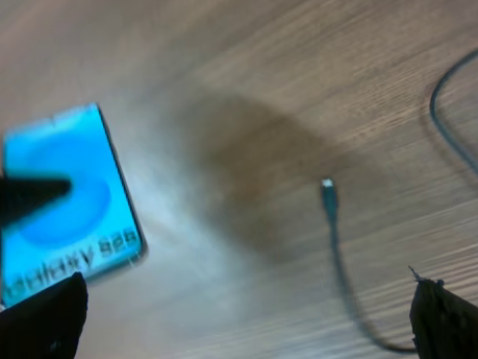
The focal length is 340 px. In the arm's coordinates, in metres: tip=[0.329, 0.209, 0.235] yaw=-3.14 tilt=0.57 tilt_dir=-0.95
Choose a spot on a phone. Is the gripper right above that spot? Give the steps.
Phone: at (80, 236)
Going straight down, the gripper lands at: (339, 214)
Offset right in the picture ≈ -0.119 m
Offset up in the picture ≈ 0.001 m
Picture right, in the arm's axes = (cos(yaw), sin(yaw)) = (cos(-3.14), sin(-3.14)) = (-1.000, -0.002)
Picture up, in the arm's axes = (-sin(yaw), cos(yaw)) = (0.002, -1.000)
Move = offset right × picture right + offset up × picture up = -0.119 × (-1.000, -0.002) + 0.001 × (0.002, -1.000) = (0.119, -0.001) m
Goal = tip + move = (0.329, 0.209) + (0.119, -0.001) = (0.448, 0.208) m
Length of the move = √(0.119² + (-0.001)²) = 0.119 m
Lined up (within 0.02 m)? 0.119 ≥ 0.02, so no
